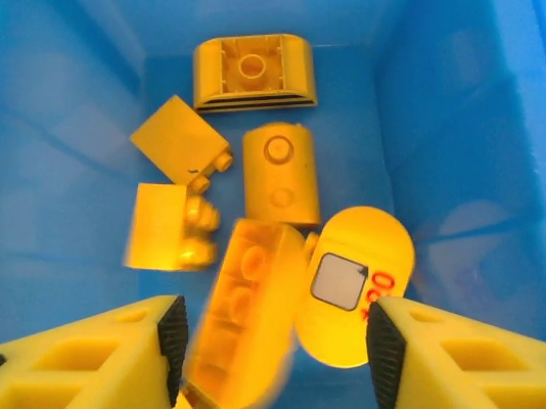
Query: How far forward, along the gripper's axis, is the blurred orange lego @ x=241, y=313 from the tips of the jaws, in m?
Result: Around 0.034 metres
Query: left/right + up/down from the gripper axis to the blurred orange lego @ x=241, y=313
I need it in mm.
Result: Left by 12 millimetres and down by 34 millimetres
